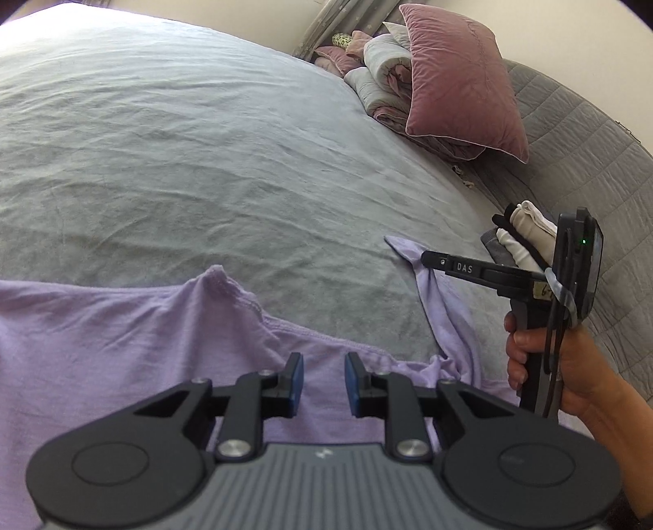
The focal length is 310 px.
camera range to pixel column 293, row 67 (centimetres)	90.2
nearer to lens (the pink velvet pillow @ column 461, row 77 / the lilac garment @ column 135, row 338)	lilac garment
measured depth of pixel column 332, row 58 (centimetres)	155.1
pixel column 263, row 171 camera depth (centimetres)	31.5
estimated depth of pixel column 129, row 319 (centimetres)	13.9
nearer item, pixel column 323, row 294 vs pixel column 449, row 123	pixel column 323, row 294
